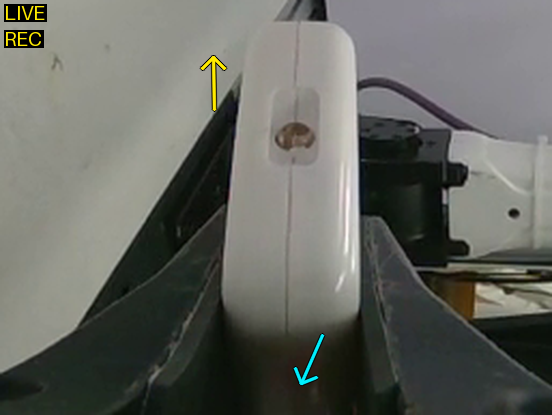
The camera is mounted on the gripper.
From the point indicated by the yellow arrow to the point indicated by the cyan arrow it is 44 cm.
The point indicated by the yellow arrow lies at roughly 53 cm from the camera.
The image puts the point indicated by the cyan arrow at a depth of 11 cm.
